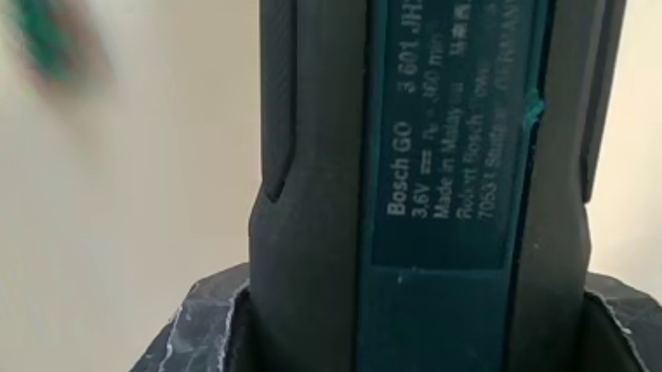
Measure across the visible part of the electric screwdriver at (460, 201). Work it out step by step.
True size ~ 3.2 cm
Opposite edges: (258, 198), (585, 204)
Apparent size = sqrt((585 - 258)**2 + (204 - 198)**2) = 327 px
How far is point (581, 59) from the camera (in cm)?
6.1
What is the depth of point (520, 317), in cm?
6.7
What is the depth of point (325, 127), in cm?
6.2
